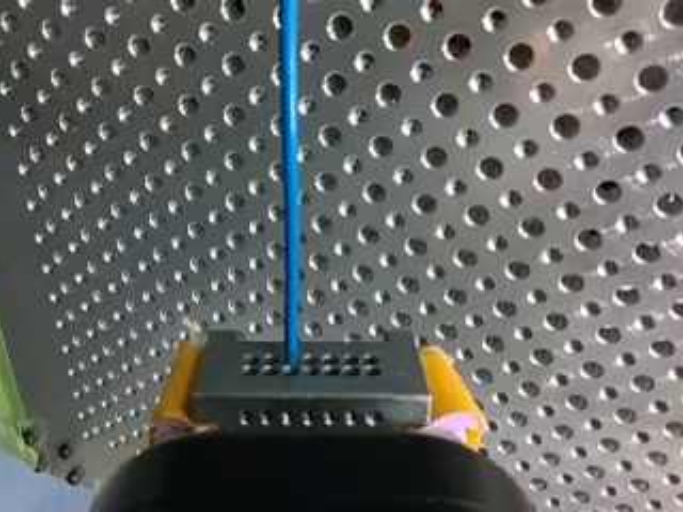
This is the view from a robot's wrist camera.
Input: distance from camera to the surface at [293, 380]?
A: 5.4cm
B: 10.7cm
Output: B
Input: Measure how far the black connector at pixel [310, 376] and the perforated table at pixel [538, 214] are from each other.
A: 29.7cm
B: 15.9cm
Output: B
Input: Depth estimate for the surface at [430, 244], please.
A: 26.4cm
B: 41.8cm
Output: A
